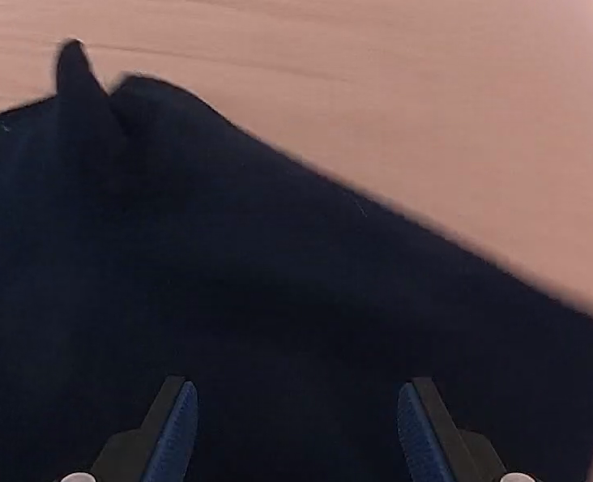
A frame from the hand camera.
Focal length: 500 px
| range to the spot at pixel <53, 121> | 9.1 in. |
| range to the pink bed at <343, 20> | 11.0 in. |
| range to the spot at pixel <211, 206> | 7.9 in. |
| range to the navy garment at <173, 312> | 7.1 in. |
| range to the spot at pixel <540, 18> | 11.8 in. |
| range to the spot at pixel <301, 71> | 9.9 in. |
